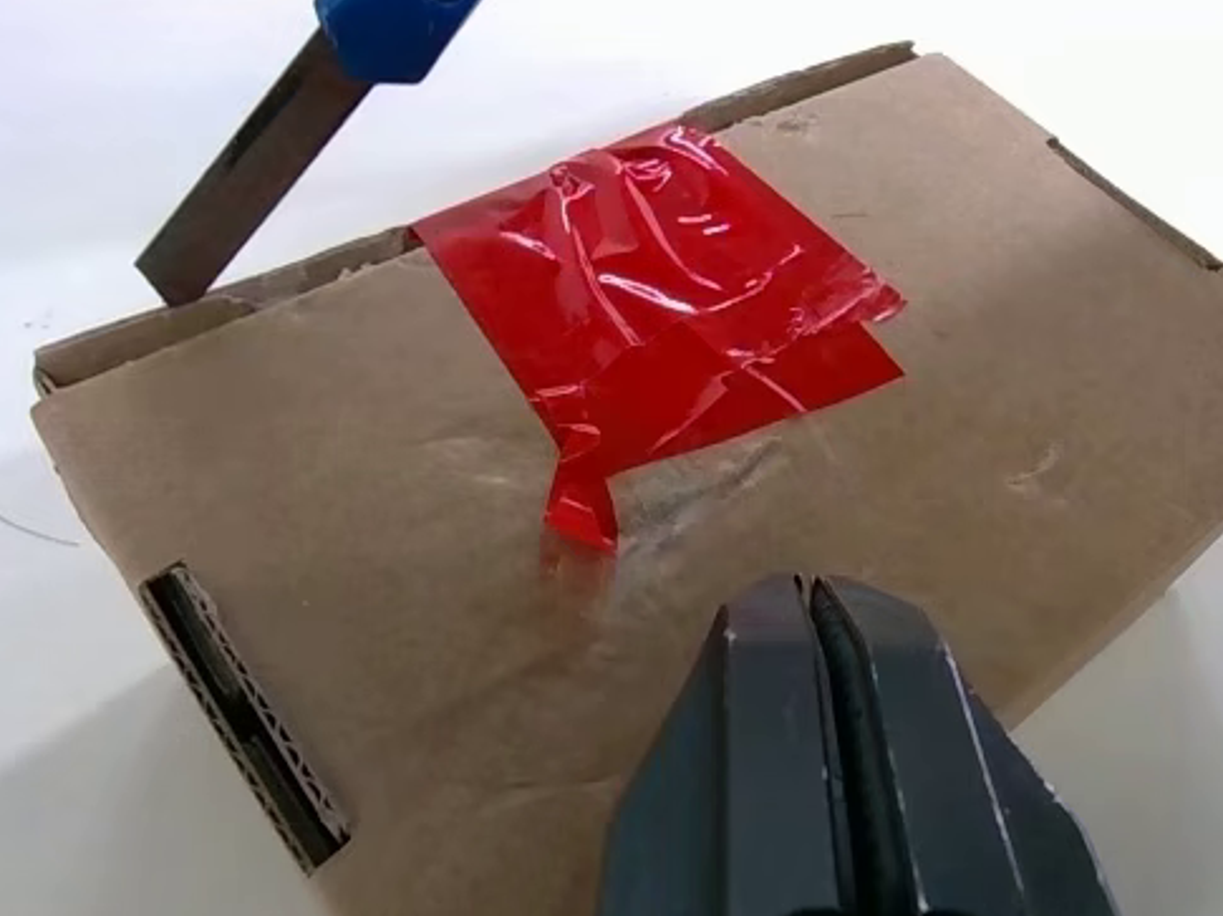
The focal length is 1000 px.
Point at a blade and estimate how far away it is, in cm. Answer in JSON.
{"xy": [250, 165], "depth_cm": 12.3}
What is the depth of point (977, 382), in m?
0.138
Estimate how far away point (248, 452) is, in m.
0.115
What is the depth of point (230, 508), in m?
0.111
